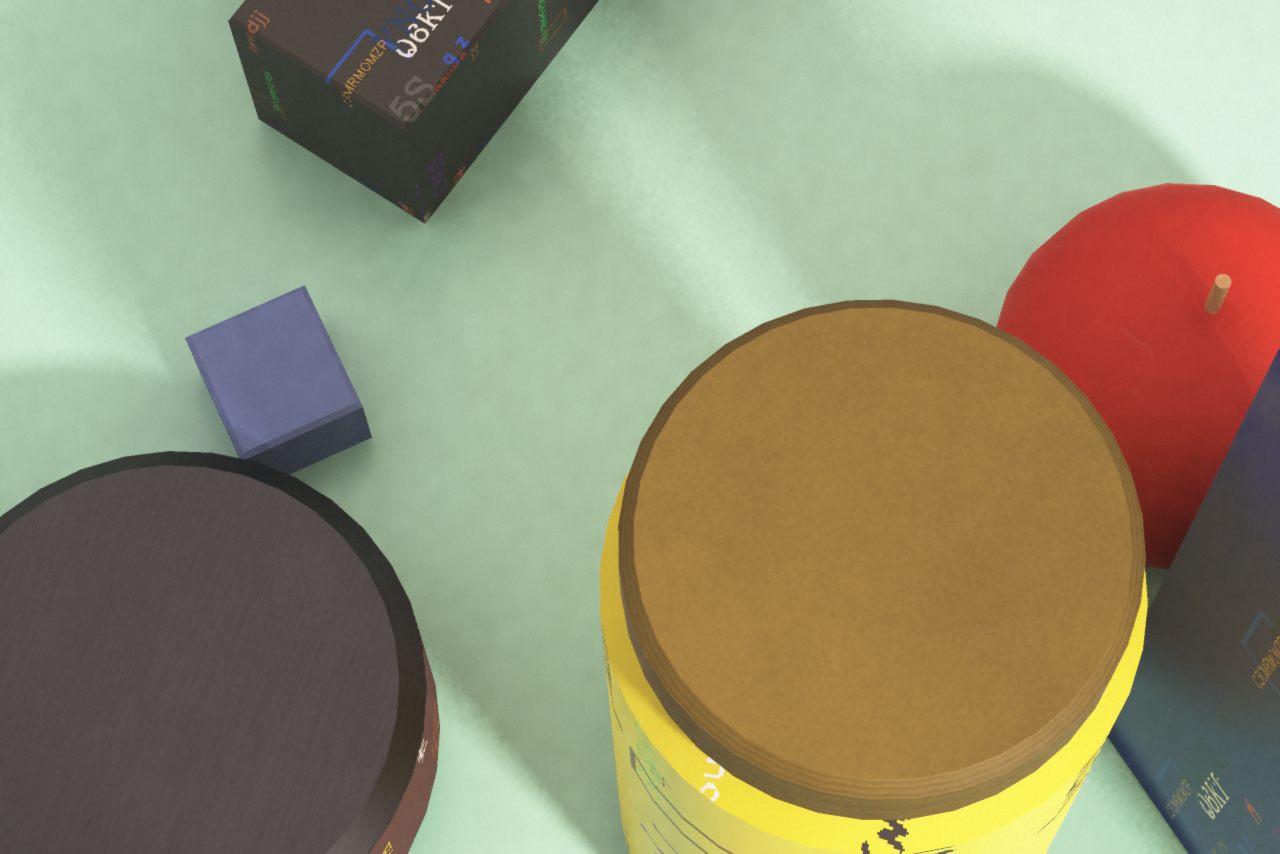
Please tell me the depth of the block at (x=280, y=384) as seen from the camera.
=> Close to 19.8in.
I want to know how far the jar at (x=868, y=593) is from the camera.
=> 14.0in from the camera.
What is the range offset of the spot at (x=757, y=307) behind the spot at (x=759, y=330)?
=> Approximately 6.1in.
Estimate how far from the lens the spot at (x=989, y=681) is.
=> Depth: 13.9in.
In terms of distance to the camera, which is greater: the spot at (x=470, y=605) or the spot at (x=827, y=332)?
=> It would be the spot at (x=470, y=605).
